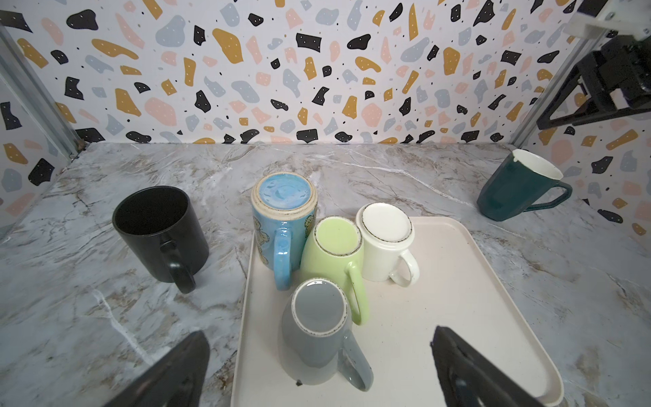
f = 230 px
The up/down offset of the grey mug located at (313, 356) from the tool axis, in the gripper frame, is 4.5 inches down.
In the photo, the beige tray located at (457, 299) is found to the right of the gripper.
The distance from the camera to the grey mug located at (313, 356) comes out to 8.1 inches.
The distance from the camera to the beige tray located at (457, 299) is 13.2 inches.
The arm's lateral step to align the jaws with the grey mug located at (313, 356) is 0.3 inches left.
